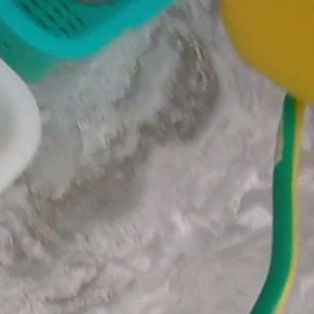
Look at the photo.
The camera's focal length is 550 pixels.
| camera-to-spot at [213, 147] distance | 18 inches |
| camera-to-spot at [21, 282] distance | 14 inches |
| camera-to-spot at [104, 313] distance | 14 inches |
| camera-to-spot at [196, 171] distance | 17 inches |
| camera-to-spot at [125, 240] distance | 16 inches |
